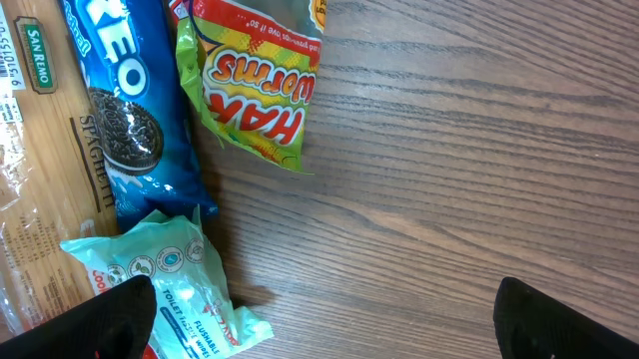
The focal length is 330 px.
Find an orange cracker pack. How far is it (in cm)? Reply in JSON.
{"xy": [250, 40], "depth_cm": 13.5}
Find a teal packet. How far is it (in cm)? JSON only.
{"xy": [165, 250], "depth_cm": 17.7}
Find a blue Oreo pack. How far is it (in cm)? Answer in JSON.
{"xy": [118, 29], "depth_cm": 15.3}
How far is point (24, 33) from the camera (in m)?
0.147
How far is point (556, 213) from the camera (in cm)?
24.1
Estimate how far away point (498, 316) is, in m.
0.087
